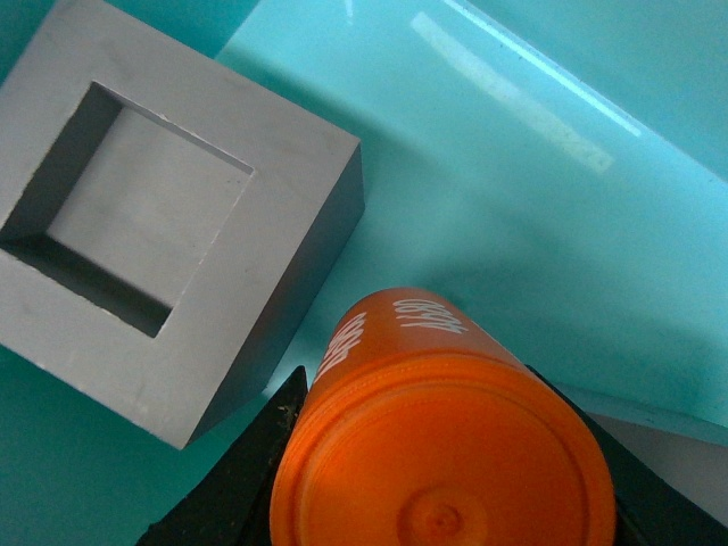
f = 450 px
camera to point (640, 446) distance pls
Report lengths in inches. 4.3
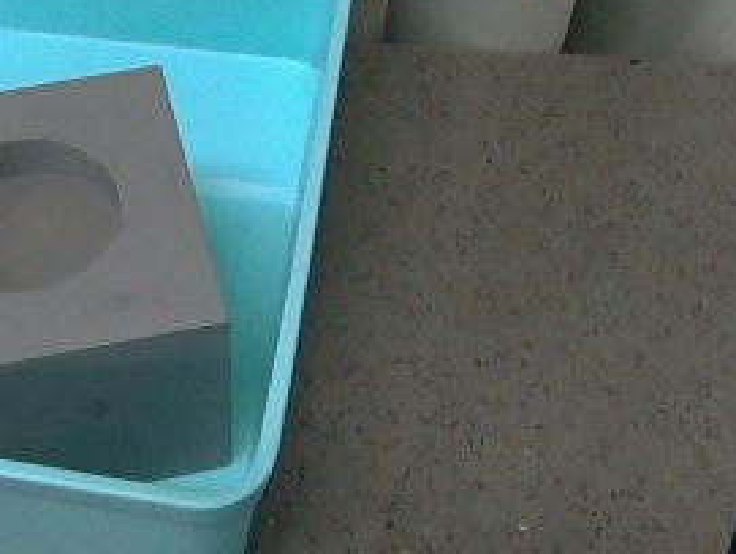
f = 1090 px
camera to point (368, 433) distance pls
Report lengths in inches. 13.0
